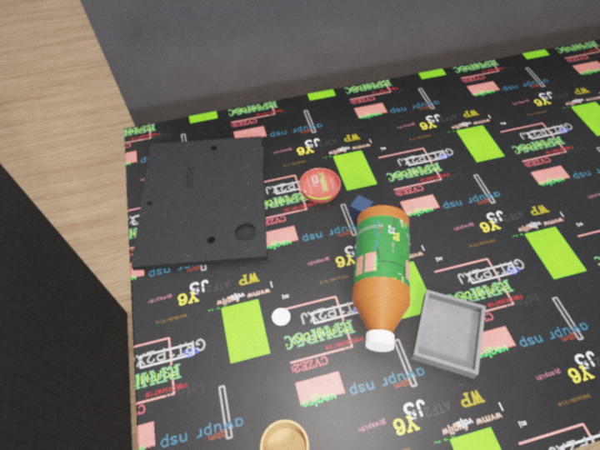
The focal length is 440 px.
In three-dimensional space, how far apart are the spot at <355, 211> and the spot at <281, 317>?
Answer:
6.9 inches.
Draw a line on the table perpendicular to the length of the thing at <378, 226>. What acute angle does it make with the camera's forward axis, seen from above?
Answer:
83 degrees.
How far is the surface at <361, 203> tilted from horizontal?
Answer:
0 degrees.
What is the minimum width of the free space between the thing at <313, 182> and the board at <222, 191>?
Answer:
2.0 inches.
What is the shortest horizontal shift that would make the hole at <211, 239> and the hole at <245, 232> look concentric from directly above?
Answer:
1.8 inches.
